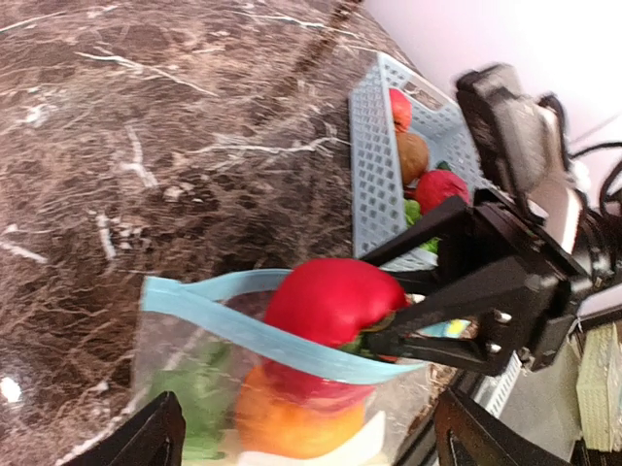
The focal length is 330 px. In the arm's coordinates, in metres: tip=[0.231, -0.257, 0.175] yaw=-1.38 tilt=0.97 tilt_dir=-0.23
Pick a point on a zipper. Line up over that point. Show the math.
Zipper: at (224, 326)
Where the gripper would land: (196, 389)
Gap right in the picture ≈ -0.016 m (measured in the arm's xy plane; from this camera angle, the point appears right of the landing spot)
Gap up in the picture ≈ 0.031 m
Picture right, in the arm's axes = (cos(yaw), sin(yaw)) = (cos(-1.38), sin(-1.38)) = (0.190, -0.982)
Picture up, in the arm's axes = (-sin(yaw), cos(yaw)) = (0.982, 0.190)
Move = gap right × picture right + gap up × picture up = -0.016 × (0.190, -0.982) + 0.031 × (0.982, 0.190) = (0.027, 0.022) m
Target = tip + move = (0.231, -0.257) + (0.027, 0.022) = (0.258, -0.235) m
Length of the move = √(0.027² + 0.022²) = 0.035 m
Already lined up (within 0.02 m)? 0.035 ≥ 0.02, so no
